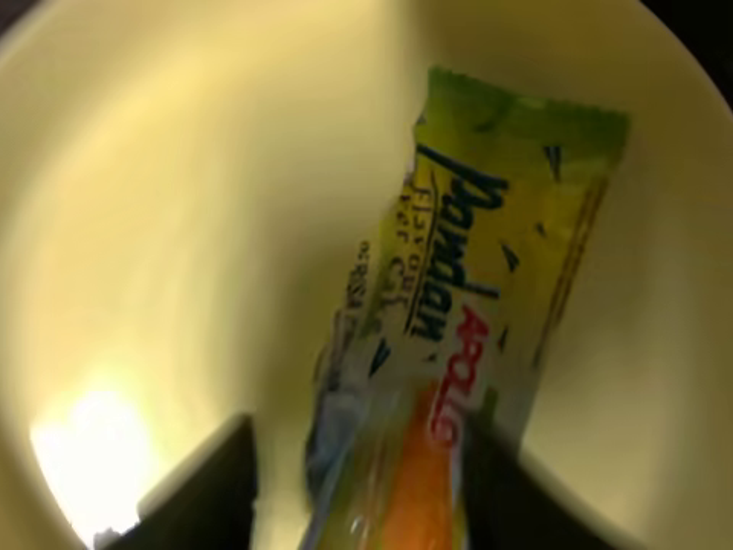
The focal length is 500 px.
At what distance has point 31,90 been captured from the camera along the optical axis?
94 millimetres

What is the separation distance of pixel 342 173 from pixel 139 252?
0.05m

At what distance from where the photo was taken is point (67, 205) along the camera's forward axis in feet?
0.34

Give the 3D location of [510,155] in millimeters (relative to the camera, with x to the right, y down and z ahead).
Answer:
(33, -27, 114)

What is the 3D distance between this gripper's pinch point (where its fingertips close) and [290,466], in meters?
0.03

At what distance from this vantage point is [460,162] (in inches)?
4.48

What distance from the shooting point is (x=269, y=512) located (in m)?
0.12

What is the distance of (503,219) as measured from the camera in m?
0.11

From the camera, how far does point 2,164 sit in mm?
96

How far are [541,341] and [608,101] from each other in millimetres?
56

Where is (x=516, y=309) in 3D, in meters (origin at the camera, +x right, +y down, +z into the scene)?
(0.035, 0.008, 0.115)

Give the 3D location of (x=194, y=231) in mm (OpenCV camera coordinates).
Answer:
(-39, -10, 112)

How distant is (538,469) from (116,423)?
10.0cm

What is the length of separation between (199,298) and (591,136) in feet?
0.32

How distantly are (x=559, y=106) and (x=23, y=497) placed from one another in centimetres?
14.6

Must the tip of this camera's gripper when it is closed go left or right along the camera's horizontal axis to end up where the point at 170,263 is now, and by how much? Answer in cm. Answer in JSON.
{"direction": "left", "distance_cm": 4.1}

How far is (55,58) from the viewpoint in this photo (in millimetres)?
94

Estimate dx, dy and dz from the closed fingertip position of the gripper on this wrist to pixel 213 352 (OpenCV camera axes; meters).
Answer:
(-0.032, -0.017, 0.019)

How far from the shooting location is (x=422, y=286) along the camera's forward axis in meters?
0.11

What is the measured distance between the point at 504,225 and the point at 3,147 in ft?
0.35

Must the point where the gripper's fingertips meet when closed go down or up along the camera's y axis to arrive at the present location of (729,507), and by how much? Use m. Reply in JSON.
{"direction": "down", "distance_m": 0.019}

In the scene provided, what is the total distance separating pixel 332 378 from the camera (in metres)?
0.11
